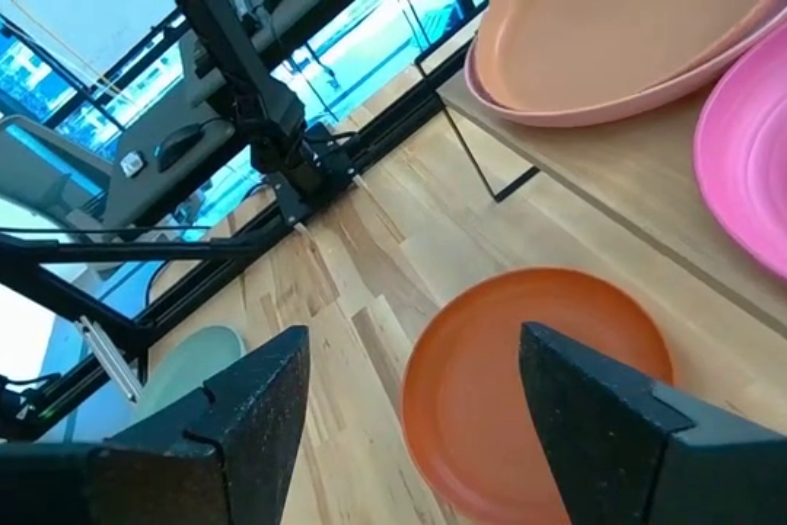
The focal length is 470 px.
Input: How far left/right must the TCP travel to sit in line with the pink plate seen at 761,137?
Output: 6.5 in right.
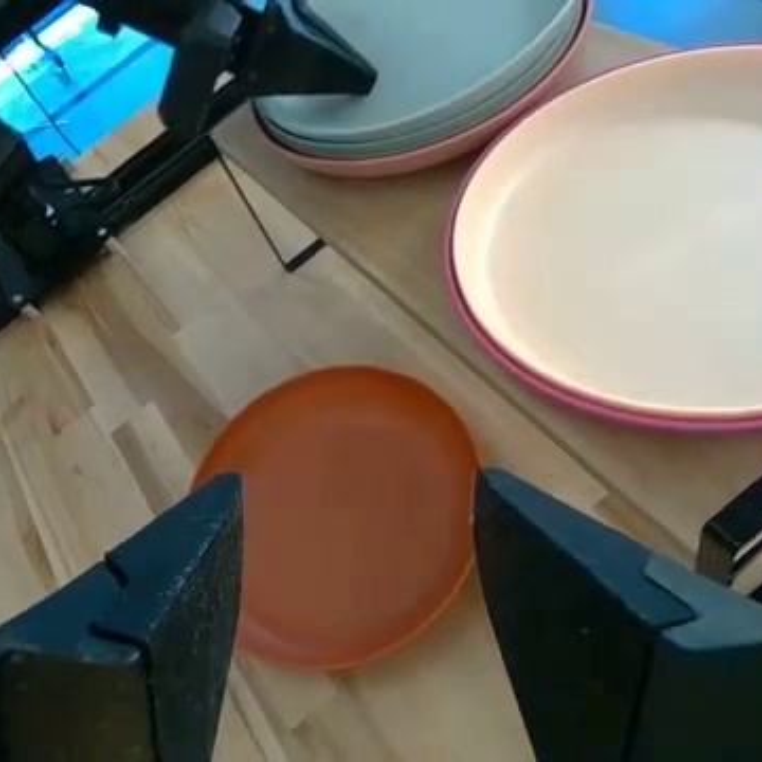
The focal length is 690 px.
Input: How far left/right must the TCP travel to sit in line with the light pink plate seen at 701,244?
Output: 5.9 in right.
